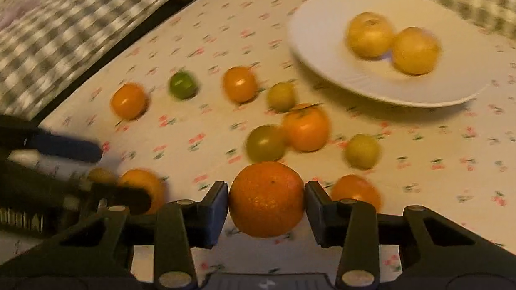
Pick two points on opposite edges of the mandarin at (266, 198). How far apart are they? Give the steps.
Real size ≈ 3.5 cm
Opposite edges: (266, 161), (266, 238)
Size in the image = 238 − 161 = 77 px
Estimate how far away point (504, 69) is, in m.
0.302
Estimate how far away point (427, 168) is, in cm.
22.2
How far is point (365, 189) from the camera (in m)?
0.190
